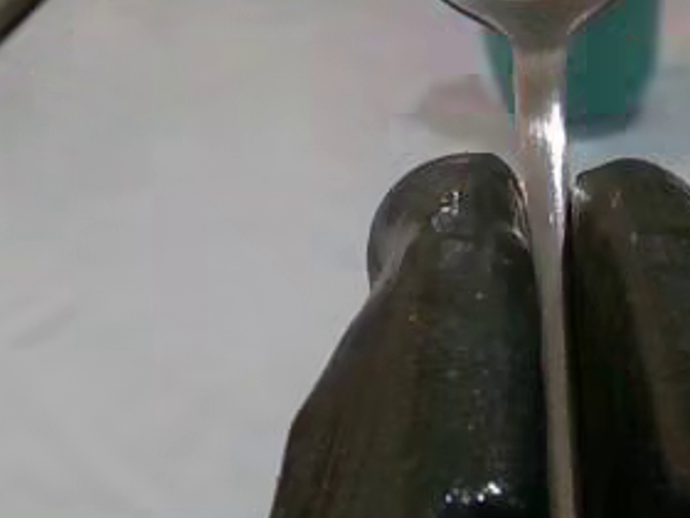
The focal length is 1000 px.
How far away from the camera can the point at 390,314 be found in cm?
7.1

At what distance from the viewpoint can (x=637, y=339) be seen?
6.7cm

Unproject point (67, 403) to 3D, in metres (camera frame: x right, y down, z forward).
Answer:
(-0.073, 0.037, 0.282)

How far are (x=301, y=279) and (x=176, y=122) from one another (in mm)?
157

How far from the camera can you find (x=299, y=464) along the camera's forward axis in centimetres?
6.4

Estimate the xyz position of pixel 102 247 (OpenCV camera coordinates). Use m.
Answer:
(-0.082, -0.005, 0.355)

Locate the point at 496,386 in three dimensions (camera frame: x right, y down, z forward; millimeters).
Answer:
(10, 8, 63)

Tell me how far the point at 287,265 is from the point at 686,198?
252mm

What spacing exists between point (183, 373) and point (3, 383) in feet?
0.162

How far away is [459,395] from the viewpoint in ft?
0.205

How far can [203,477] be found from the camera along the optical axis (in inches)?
9.90

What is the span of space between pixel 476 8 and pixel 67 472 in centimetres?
17.9

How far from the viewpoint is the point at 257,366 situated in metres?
0.286

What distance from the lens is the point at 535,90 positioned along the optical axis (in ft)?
0.377

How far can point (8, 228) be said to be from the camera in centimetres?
37.6

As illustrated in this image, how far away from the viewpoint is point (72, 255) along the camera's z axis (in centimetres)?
35.4

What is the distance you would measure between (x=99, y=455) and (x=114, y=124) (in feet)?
0.740
